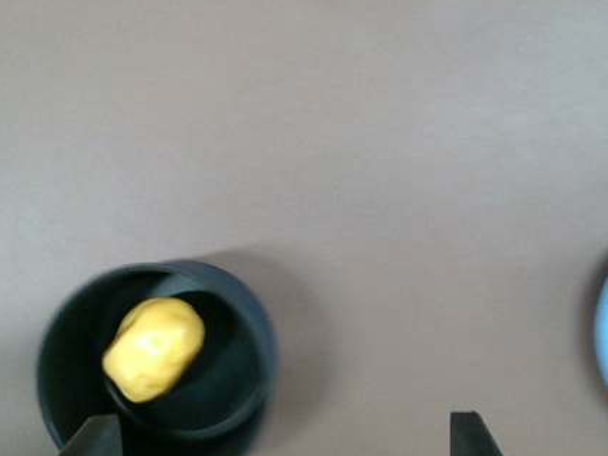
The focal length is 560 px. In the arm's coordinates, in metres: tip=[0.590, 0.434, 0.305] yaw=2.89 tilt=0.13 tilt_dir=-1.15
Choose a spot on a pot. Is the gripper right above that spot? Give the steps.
Pot: pixel (218, 440)
Going straight down, the gripper lands at: (337, 284)
Offset right in the picture ~ -0.096 m
Offset up in the picture ~ -0.123 m
Picture right, in the arm's axes = (cos(yaw), sin(yaw)) = (cos(2.89), sin(2.89)) = (-0.969, 0.249)
Picture up, in the arm's axes = (-sin(yaw), cos(yaw)) = (-0.249, -0.969)
Move = offset right * picture right + offset up * picture up = -0.096 * (-0.969, 0.249) + (-0.123) * (-0.249, -0.969) = (0.124, 0.095) m
Target = tip + move = (0.590, 0.434) + (0.124, 0.095) = (0.714, 0.529) m
Distance to move = sqrt(0.124**2 + 0.095**2) = 0.156 m
Lined up (within 0.02 m)? 0.156 >= 0.02, so no
